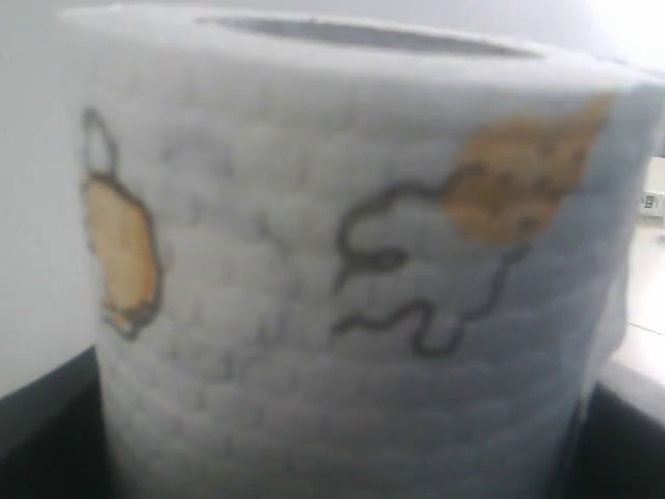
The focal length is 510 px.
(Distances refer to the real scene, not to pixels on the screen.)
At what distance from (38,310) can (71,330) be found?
0.037 m

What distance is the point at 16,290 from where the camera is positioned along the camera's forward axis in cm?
43.1

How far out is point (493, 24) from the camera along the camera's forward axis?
0.840 m

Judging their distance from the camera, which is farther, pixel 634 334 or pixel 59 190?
pixel 634 334

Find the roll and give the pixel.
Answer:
(343, 270)

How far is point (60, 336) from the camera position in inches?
18.40

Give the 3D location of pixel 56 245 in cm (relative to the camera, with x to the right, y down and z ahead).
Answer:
(-23.6, 1.7, 44.6)

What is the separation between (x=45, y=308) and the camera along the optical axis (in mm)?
452

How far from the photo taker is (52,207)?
1.431 feet

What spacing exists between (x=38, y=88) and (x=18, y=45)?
3.4 centimetres

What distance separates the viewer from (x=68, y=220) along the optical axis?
1.469ft

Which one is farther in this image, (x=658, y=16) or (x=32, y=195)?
(x=658, y=16)

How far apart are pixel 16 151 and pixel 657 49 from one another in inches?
68.79

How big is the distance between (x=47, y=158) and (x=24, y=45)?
88 millimetres

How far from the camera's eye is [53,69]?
1.351 feet

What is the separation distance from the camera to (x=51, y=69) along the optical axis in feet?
1.346

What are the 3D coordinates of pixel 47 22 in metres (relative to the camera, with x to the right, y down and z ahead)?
(-0.220, -0.158, 0.401)

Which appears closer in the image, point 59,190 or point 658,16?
point 59,190
